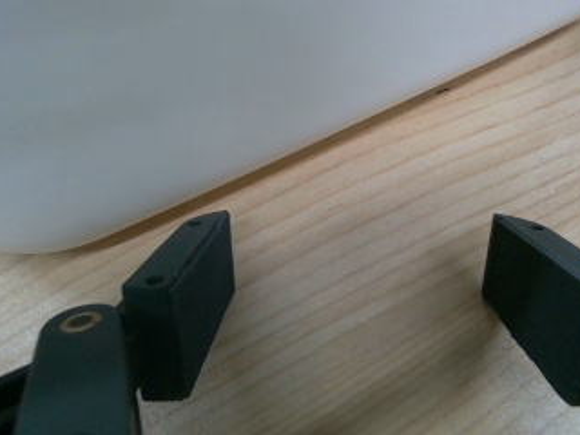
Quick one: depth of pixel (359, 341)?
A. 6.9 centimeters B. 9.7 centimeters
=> B.
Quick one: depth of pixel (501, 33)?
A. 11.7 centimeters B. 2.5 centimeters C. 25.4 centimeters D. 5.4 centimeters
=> A.
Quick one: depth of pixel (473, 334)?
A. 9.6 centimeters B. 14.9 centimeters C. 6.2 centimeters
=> A.
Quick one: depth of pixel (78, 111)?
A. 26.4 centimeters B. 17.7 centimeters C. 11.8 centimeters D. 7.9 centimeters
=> D.
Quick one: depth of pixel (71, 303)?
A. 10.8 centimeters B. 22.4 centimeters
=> A.
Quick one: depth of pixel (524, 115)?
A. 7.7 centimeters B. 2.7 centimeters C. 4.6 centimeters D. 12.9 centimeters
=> D.
